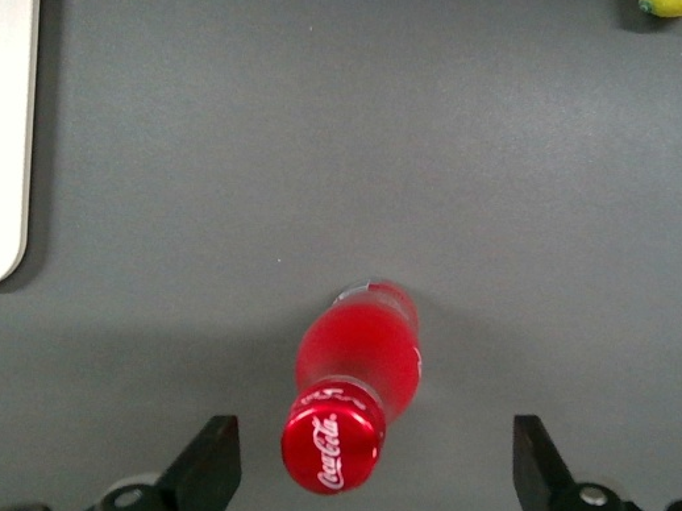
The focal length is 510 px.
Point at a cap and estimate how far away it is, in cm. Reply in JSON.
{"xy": [333, 436], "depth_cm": 12.7}
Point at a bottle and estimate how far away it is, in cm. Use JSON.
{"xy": [360, 361], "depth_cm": 16.2}
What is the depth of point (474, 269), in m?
0.32
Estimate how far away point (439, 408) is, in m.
0.32
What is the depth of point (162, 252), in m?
0.31
